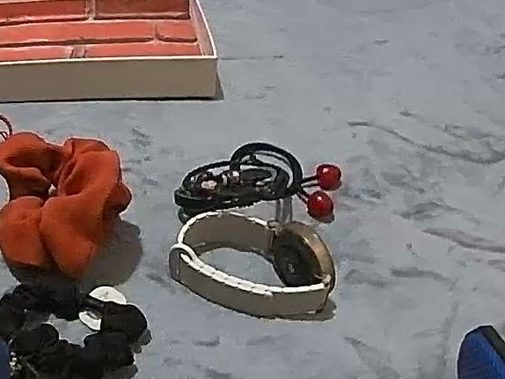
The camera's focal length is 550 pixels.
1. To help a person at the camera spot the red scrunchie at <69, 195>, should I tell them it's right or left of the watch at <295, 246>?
Left
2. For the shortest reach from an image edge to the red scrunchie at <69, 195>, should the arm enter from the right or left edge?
Left
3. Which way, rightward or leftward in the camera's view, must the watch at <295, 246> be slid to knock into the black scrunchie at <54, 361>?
Leftward
